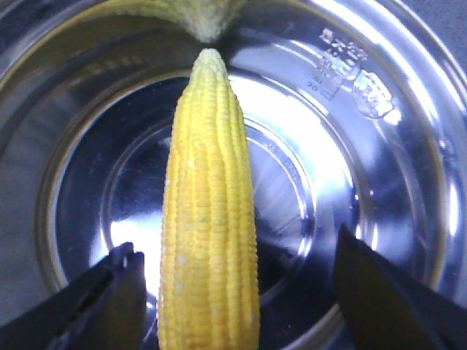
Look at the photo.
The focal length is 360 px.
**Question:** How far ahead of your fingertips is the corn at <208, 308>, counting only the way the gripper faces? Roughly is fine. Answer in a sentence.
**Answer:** Along the gripper's pointing direction, the corn at <208, 308> lies ahead of the fingertips by 27 mm.

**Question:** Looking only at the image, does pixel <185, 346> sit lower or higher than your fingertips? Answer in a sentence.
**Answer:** In the image, pixel <185, 346> appears lower than the fingertips.

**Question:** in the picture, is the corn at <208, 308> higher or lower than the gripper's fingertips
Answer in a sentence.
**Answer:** The corn at <208, 308> is lower in the picture.

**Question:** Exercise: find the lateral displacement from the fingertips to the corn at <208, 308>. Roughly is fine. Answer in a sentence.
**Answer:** Compared with the fingertips, the corn at <208, 308> sits off to the side by 13 mm left.

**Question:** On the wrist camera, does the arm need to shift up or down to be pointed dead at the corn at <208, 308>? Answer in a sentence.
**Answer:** To point straight at the corn at <208, 308>, the robot's hand shifts in its camera picture down.

